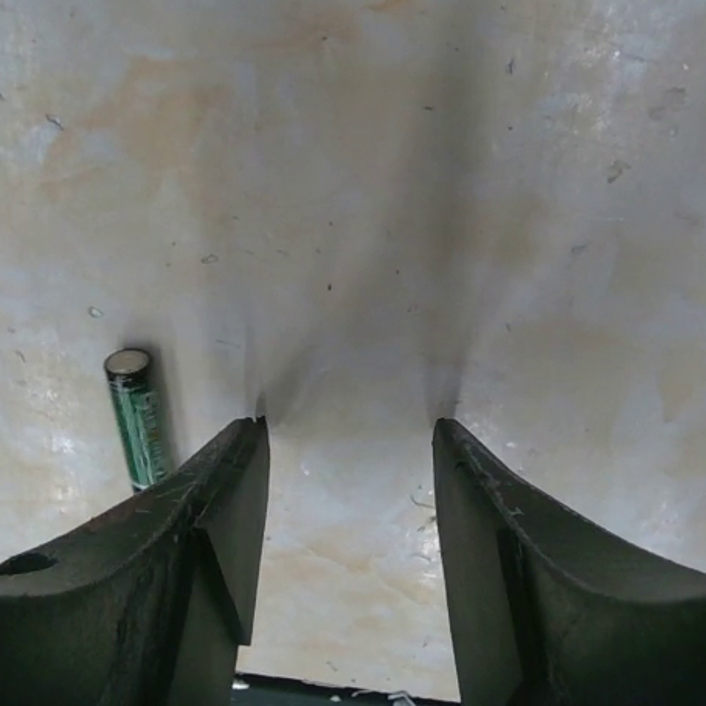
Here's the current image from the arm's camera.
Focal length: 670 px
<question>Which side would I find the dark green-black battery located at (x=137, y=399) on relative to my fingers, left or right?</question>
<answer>That's left.</answer>
